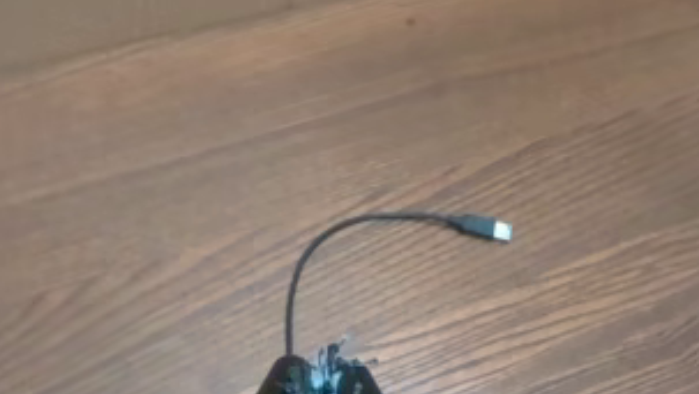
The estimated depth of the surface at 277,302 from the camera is 0.527 m.
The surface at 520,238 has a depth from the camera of 0.584 m.
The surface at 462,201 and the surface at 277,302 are 0.174 m apart.
